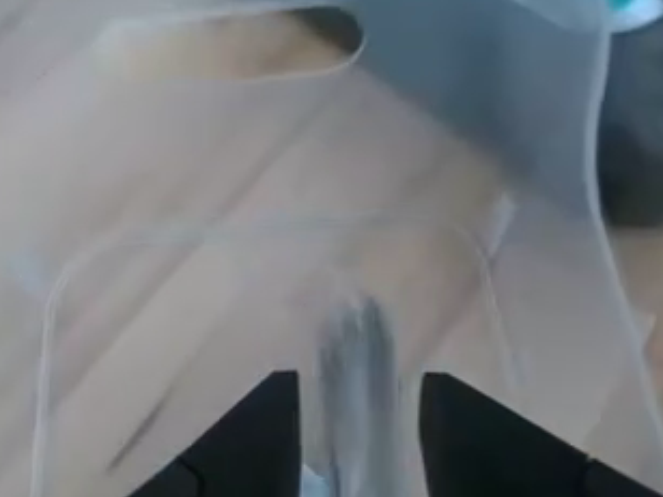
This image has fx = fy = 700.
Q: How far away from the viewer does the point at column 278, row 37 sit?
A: 9.1 inches
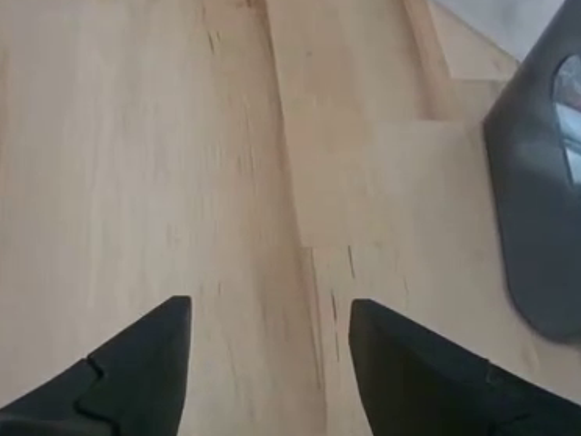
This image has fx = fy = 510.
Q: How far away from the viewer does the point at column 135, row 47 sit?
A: 9.4 inches
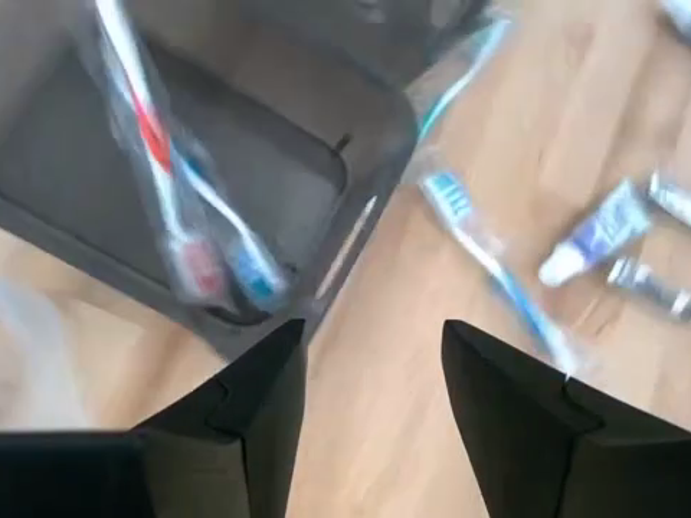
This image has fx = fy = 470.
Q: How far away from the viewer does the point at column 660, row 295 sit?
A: 12.8 inches
